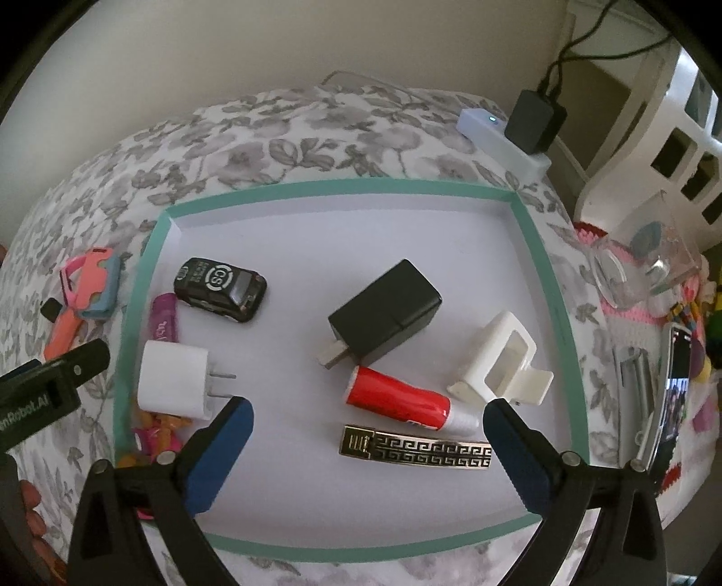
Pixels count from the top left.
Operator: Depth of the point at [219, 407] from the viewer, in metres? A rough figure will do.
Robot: Its depth is about 0.15m.
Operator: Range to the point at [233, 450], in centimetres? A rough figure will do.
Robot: The point at [233, 450] sits about 8cm away.
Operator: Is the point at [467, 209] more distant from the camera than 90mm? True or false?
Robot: true
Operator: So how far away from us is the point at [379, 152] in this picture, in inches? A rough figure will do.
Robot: That's 9in.
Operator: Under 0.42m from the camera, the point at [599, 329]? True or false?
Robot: true
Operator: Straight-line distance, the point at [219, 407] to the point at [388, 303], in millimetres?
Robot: Close to 118mm.
